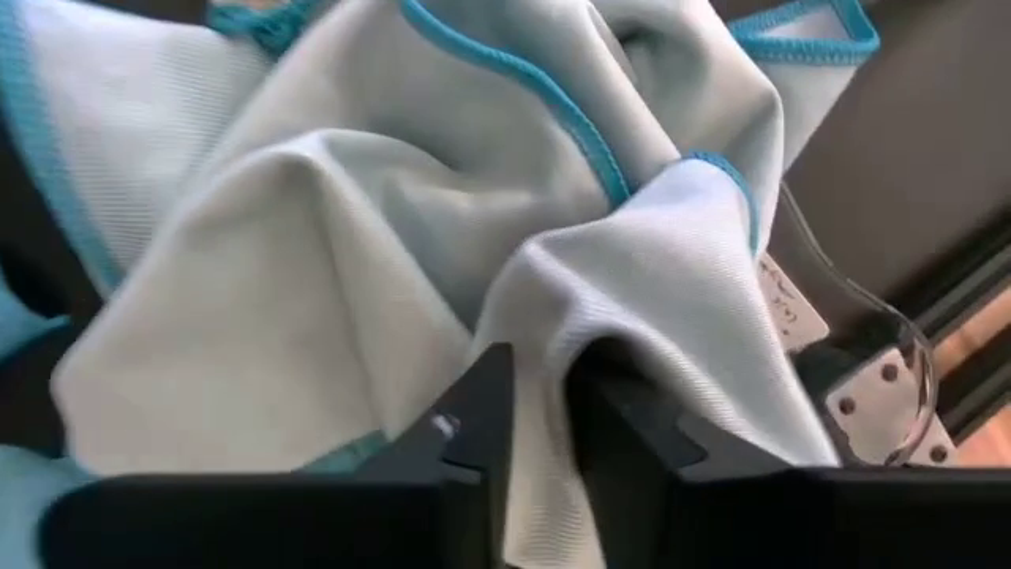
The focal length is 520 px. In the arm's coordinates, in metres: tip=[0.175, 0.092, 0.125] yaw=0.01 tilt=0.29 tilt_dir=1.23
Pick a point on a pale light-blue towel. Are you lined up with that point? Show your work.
Pale light-blue towel: at (395, 237)
Going straight down, the gripper lands at: (552, 369)
Offset right in the image: about -0.035 m
Offset up in the image: about 0.027 m
Image right, in the arm's axes = (cos(yaw), sin(yaw)) = (cos(0.01), sin(0.01)) = (1.000, 0.010)
Image up, in the arm's axes = (-sin(yaw), cos(yaw)) = (-0.010, 1.000)
Move = offset right * image right + offset up * image up = -0.035 * (1.000, 0.010) + 0.027 * (-0.010, 1.000) = (-0.035, 0.027) m
New position = tip + move = (0.175, 0.092) + (-0.035, 0.027) = (0.140, 0.119) m
Length of the move = sqrt((-0.035)^2 + 0.027^2) = 0.044 m
Lined up (within 0.02 m)? 0.044 >= 0.02, so no
